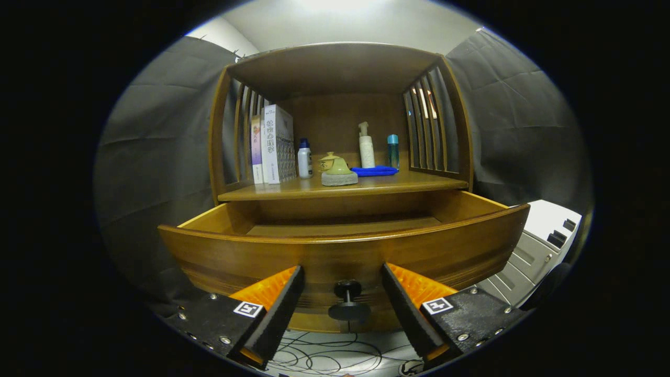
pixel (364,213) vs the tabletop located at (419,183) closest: the tabletop located at (419,183)
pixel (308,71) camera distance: 0.355 metres
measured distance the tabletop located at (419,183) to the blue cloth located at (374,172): 0.167 metres
